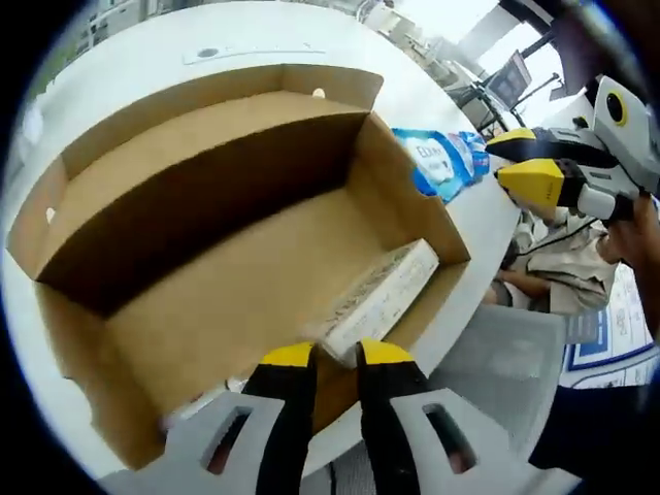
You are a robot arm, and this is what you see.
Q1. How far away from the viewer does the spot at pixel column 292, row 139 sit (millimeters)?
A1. I'd say 138mm.

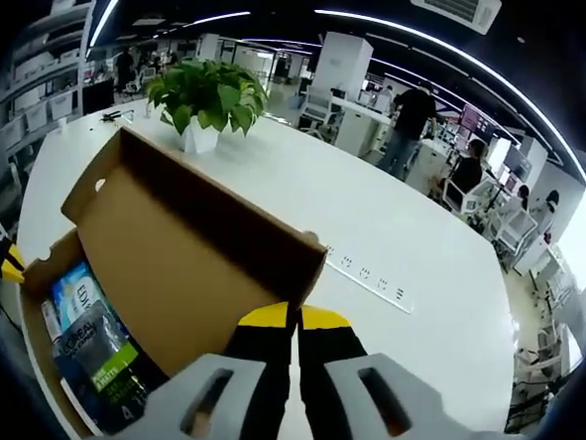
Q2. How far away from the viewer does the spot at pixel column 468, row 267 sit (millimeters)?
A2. I'd say 456mm.

